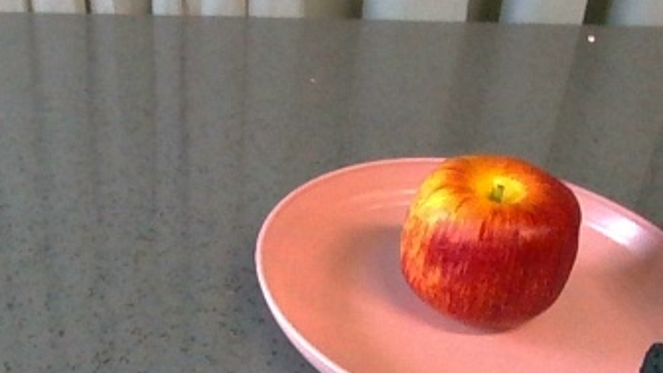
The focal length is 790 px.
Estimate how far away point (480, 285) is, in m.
0.307
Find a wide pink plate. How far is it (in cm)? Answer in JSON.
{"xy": [344, 281], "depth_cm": 36.4}
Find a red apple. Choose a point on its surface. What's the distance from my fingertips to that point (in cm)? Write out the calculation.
Where the fingertips would meet: at (293, 357), depth ≈ 10.2 cm
Red apple: at (492, 239), depth ≈ 30.0 cm
Ahead = object depth − fingertip depth = 30.0 − 10.2 = 19.8 cm
Right of the fingertips ≈ 9.4 cm
Down from the fingertips ≈ -0.3 cm
Straight-line distance = √(ahead² + right² + down²) = √(19.8² + 9.4² + (-0.3)²) = 21.9 cm
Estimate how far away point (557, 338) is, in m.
0.332
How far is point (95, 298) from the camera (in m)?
0.360
